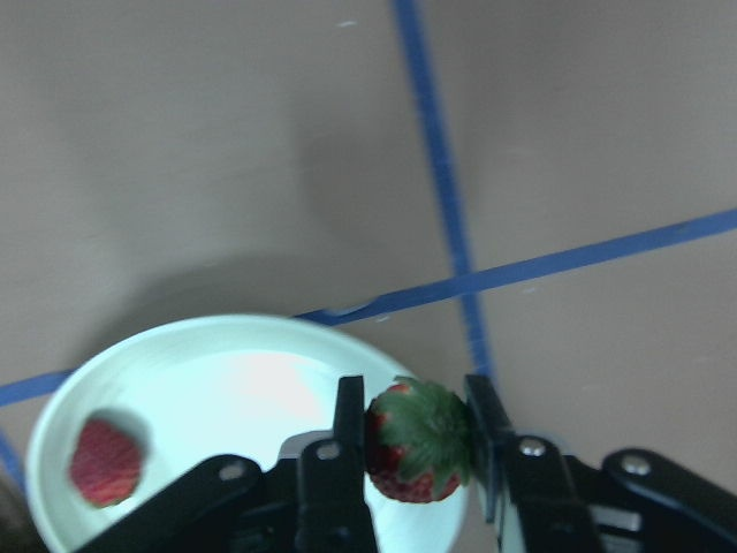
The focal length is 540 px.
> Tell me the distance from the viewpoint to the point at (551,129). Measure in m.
0.22 m
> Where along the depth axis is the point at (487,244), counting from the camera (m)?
0.24 m
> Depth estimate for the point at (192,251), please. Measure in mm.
227 mm
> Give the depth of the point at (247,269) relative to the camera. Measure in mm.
232 mm
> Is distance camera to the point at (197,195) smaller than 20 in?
yes
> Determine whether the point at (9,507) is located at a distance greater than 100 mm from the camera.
yes
